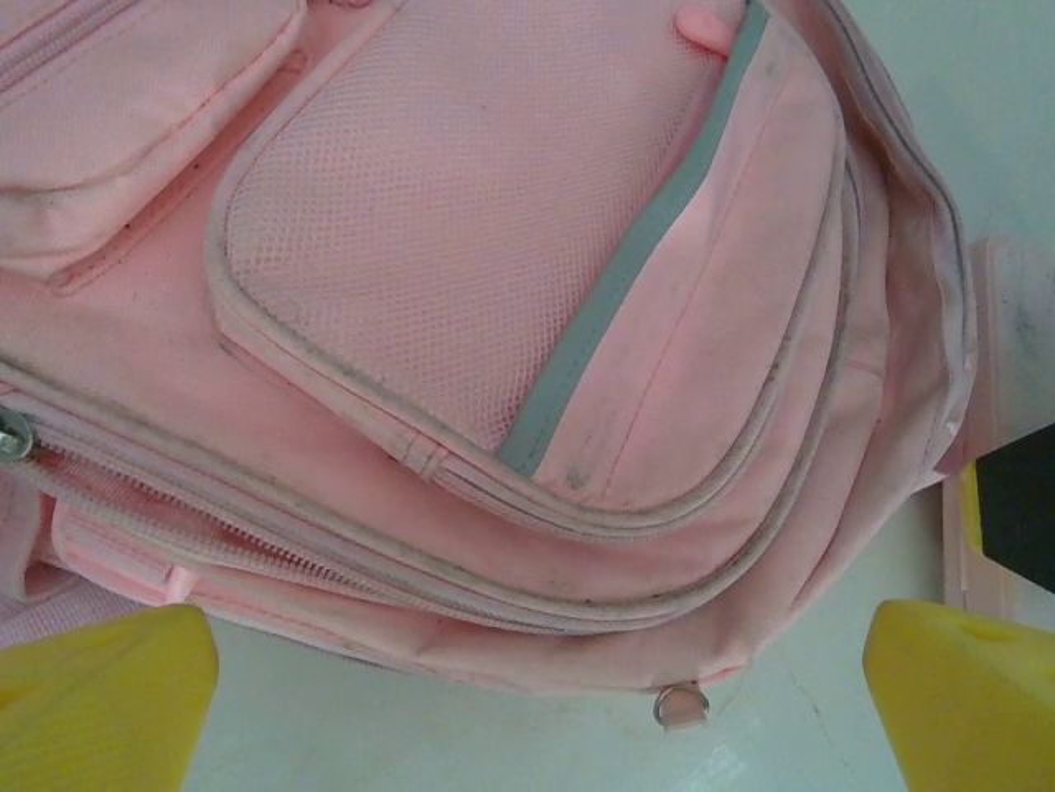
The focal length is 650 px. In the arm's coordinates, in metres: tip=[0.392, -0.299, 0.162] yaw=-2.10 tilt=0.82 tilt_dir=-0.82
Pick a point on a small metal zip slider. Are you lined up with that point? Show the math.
Small metal zip slider: at (12, 421)
Going straight down, the gripper lands at: (472, 621)
Error right in the image ~ -0.093 m
Error up in the image ~ 0.038 m
Image right, in the arm's axes = (cos(yaw), sin(yaw)) = (cos(-2.10), sin(-2.10)) = (-0.505, -0.863)
Image up, in the arm's axes = (-sin(yaw), cos(yaw)) = (0.863, -0.505)
Move = error right * image right + error up * image up = -0.093 * (-0.505, -0.863) + 0.038 * (0.863, -0.505) = (0.080, 0.061) m
Goal = tip + move = (0.392, -0.299) + (0.080, 0.061) = (0.472, -0.238) m
Length of the move = sqrt(0.080**2 + 0.061**2) = 0.101 m
Lined up (within 0.02 m)? 0.101 >= 0.02, so no
